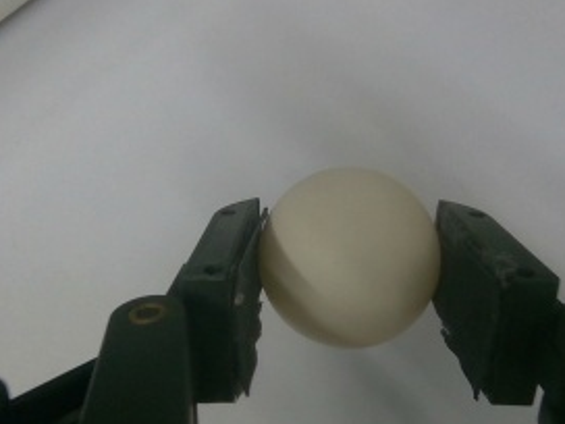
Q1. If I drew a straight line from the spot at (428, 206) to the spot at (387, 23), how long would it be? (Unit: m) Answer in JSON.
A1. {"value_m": 0.09}

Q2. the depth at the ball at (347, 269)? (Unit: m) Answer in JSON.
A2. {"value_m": 0.09}

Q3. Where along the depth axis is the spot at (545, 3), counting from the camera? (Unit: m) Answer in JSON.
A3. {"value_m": 0.21}

